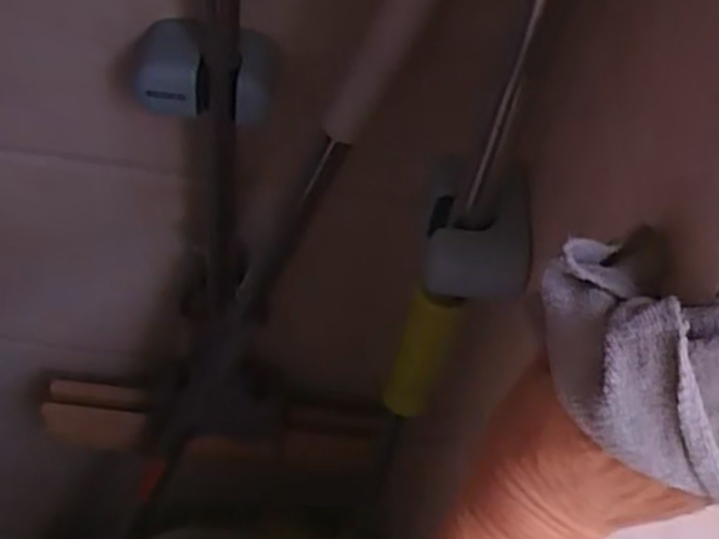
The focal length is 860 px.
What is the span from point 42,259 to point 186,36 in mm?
354

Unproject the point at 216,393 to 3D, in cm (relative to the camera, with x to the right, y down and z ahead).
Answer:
(-15.2, 13.2, 91.1)

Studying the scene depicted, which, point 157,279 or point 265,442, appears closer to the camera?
point 157,279

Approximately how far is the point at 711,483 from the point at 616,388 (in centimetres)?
4.7

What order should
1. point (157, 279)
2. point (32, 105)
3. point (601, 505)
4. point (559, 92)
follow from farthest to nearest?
point (157, 279) > point (32, 105) > point (559, 92) > point (601, 505)

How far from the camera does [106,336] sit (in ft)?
3.159

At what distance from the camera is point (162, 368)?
99.1 cm

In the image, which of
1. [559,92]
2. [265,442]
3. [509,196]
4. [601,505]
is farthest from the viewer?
[265,442]

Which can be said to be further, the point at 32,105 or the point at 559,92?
the point at 32,105

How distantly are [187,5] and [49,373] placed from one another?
1.873 ft

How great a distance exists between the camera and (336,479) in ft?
3.814

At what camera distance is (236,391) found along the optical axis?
0.925 metres

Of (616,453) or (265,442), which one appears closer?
(616,453)

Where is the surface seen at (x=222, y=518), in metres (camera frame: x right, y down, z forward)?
(-0.206, 0.374, 1.293)

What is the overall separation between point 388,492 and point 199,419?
0.711ft

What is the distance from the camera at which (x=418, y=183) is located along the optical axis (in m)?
0.745

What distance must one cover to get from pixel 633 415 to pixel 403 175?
19.08 inches

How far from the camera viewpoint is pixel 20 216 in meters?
0.816

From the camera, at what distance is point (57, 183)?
2.548ft

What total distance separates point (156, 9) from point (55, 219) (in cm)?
28.2

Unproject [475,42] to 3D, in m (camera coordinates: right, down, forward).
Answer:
(0.083, -0.163, 0.615)

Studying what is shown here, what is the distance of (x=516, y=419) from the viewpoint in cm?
31.9

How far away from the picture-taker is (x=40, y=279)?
0.892 meters
